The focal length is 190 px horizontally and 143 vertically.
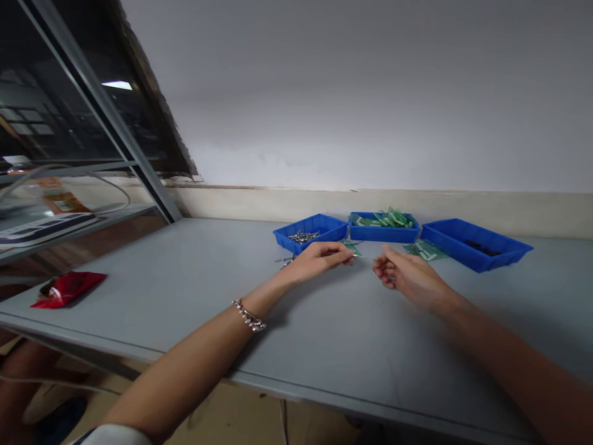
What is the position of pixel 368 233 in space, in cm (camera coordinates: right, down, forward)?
(15.9, 3.2, 40.5)

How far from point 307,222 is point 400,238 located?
0.21m

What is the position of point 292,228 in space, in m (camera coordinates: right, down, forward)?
(-0.007, 0.017, 0.444)

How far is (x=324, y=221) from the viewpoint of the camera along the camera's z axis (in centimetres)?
47.0

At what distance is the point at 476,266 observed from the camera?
293mm

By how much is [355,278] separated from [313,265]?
118 mm

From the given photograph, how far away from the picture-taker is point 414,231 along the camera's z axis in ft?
1.25

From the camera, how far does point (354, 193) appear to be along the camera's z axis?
1.495 ft

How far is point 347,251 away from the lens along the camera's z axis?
26.3 centimetres

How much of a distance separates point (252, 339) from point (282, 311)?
0.167ft

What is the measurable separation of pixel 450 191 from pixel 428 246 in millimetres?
169

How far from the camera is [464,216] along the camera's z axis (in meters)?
0.39

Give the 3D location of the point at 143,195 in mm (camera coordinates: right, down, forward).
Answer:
(-545, -129, 740)

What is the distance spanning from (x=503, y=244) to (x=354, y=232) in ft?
0.90

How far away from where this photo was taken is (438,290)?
0.652 feet

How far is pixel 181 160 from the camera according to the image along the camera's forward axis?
55.4cm

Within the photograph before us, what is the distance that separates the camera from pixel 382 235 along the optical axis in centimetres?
40.1

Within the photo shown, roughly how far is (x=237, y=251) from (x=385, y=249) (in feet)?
1.50
